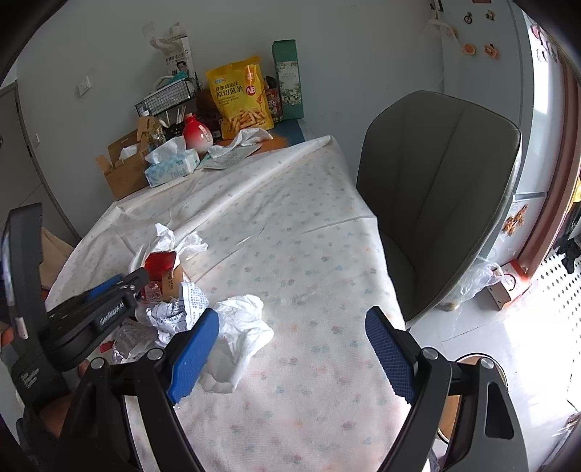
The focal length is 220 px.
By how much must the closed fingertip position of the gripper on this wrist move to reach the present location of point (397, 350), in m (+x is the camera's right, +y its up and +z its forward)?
(0.043, -0.005, -0.052)

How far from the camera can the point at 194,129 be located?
56.8cm

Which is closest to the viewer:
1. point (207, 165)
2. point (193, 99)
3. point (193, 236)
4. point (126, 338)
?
point (126, 338)

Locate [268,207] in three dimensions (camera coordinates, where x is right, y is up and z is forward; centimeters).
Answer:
(-3.4, 6.5, 34.5)

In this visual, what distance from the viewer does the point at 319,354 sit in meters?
0.18

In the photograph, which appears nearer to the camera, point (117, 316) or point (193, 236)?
point (117, 316)

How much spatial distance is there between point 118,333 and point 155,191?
40.6 centimetres

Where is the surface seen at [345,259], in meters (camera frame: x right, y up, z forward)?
(0.063, -0.011, 0.247)

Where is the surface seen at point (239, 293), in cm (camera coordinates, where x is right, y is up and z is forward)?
(-5.6, -4.8, 23.6)

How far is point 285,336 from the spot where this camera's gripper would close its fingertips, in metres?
0.08

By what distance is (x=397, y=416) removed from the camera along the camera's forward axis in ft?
0.41

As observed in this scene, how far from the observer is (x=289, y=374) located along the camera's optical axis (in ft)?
0.55

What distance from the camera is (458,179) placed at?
35.8 cm

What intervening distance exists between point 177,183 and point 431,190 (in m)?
0.63

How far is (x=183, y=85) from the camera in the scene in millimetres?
609

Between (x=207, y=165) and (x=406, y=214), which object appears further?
(x=406, y=214)

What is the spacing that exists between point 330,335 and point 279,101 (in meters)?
0.85

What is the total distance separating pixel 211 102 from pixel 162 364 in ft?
3.12

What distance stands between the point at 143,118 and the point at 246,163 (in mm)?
354

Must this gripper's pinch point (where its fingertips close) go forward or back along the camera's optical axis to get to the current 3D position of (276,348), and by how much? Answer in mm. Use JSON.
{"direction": "forward", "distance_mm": 56}

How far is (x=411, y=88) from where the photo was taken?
0.72 m

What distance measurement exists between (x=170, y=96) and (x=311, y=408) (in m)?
1.00

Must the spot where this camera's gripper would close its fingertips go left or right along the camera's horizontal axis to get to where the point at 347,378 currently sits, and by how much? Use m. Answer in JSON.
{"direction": "right", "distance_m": 0.046}

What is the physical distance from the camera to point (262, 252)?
27.5 cm

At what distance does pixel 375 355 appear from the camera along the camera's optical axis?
0.540ft

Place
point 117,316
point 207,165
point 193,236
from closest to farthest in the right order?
point 117,316, point 193,236, point 207,165

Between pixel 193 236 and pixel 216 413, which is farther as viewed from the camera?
pixel 193 236
